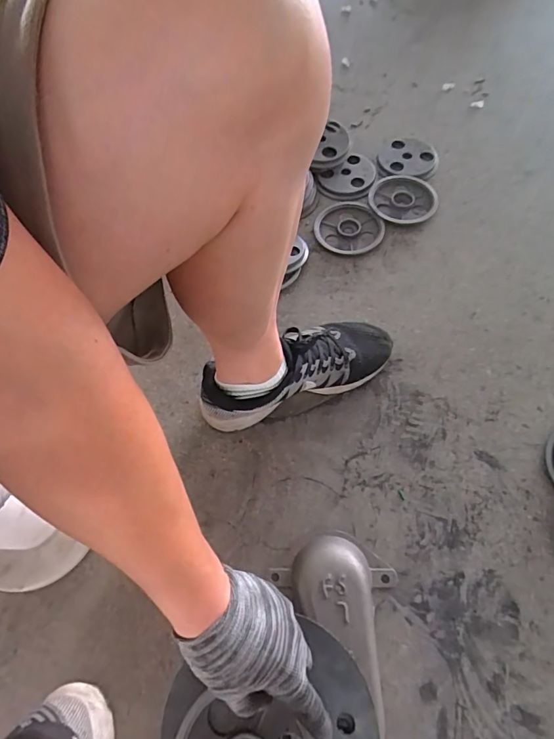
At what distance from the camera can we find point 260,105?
21.4 centimetres

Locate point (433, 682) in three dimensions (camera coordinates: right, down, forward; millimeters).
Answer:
(177, 354, 496)

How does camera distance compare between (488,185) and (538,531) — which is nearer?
(538,531)

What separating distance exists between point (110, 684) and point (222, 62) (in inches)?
24.68

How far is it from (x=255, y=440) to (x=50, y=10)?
20.46 inches

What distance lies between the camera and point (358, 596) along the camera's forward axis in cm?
49.4

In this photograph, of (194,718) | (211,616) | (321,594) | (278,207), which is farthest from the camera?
(321,594)

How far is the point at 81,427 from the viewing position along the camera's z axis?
8.77 inches

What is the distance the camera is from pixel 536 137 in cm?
89.0

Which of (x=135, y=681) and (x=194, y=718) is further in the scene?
(x=135, y=681)

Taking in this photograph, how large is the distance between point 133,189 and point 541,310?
69.2 centimetres

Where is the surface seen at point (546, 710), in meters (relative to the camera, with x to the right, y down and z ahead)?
(0.294, 0.372, 0.479)

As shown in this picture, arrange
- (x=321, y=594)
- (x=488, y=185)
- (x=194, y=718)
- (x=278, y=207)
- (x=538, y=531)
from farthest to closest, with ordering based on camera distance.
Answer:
(x=488, y=185) → (x=538, y=531) → (x=321, y=594) → (x=194, y=718) → (x=278, y=207)

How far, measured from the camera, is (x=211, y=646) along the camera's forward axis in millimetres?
333

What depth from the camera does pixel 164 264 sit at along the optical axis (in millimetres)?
282

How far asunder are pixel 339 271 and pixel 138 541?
594 mm

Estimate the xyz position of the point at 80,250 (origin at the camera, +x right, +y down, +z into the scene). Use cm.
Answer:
(-11.5, -7.0, 25.7)

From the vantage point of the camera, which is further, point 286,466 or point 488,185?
point 488,185

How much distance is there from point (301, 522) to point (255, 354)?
0.777 ft

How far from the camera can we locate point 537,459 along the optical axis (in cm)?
59.2

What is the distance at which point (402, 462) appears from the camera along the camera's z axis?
1.994ft

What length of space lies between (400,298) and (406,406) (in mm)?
195

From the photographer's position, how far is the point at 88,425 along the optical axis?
8.82 inches
